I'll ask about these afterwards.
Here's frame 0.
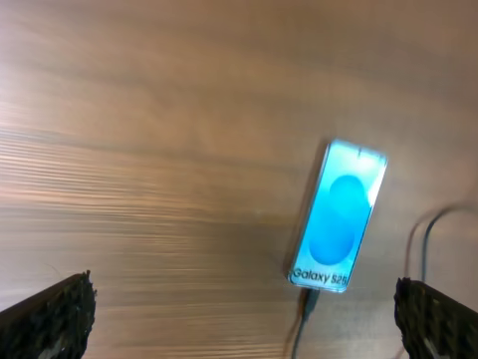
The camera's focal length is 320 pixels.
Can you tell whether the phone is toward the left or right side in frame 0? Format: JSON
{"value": "right"}
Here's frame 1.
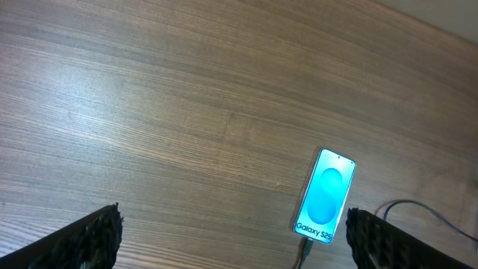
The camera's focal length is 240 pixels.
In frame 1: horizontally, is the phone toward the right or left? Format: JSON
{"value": "right"}
